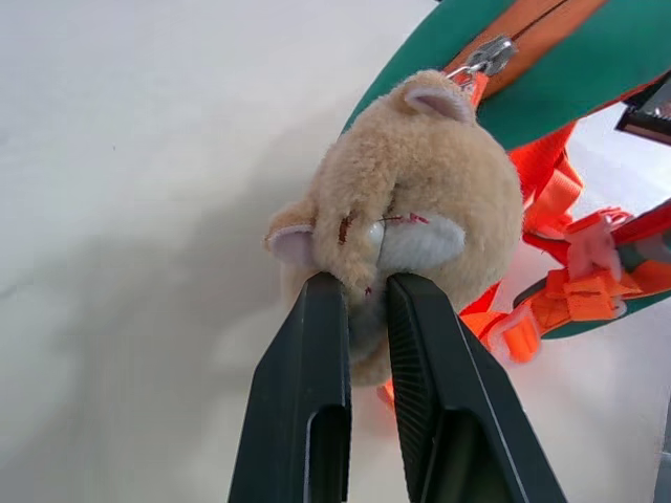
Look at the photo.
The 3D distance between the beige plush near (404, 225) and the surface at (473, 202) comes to 0.7in.
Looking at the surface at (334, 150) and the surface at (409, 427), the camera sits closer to the surface at (409, 427).
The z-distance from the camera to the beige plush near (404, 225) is 3.5in.
